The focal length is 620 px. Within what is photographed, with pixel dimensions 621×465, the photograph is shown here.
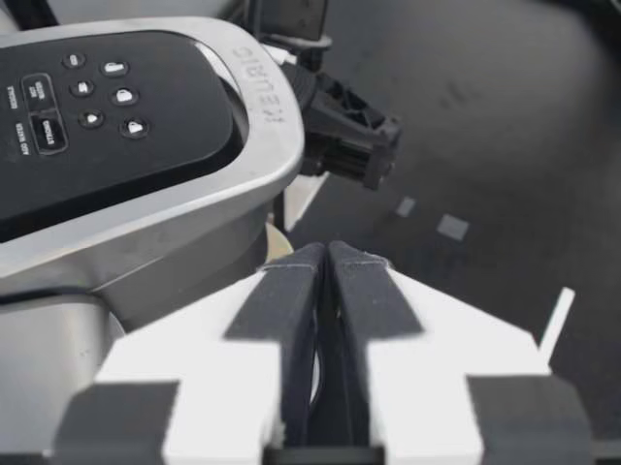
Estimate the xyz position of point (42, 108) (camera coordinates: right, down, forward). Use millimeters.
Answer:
(-102, -43, 219)

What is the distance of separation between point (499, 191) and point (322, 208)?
0.156 m

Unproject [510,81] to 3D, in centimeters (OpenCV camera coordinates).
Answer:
(17.5, -14.2, 59.7)

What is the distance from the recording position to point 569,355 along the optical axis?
47.6 centimetres

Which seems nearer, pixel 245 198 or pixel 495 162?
pixel 245 198

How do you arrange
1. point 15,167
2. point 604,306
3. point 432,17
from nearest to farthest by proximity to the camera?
point 15,167 < point 604,306 < point 432,17

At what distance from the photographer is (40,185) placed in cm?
20.3

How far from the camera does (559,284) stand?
1.647ft

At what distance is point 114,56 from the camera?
237mm

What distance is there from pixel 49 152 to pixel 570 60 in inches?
21.09

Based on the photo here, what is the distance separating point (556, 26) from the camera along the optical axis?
62.5cm

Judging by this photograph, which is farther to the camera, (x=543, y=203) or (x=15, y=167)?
(x=543, y=203)

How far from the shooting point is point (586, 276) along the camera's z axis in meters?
0.504

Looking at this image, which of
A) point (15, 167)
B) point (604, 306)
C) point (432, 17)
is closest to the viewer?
point (15, 167)

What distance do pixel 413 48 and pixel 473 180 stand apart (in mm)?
156

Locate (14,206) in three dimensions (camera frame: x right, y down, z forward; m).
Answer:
(-0.101, -0.007, 0.198)

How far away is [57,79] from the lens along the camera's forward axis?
8.96 inches

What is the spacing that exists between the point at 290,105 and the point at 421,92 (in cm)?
37.5

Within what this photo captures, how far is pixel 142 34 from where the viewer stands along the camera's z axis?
0.246 metres

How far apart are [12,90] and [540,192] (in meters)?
0.438

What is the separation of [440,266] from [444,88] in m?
0.186

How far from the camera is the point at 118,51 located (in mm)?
239

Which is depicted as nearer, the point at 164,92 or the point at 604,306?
the point at 164,92
